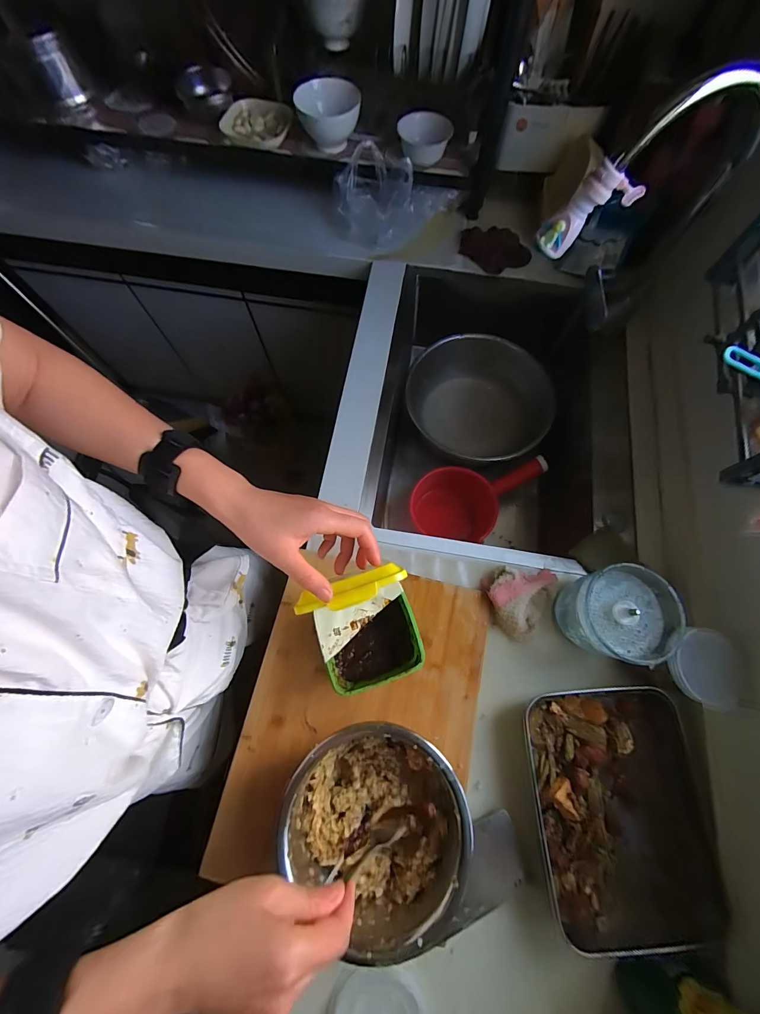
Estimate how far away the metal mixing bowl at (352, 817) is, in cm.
41.3
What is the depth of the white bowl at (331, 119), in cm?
72.1
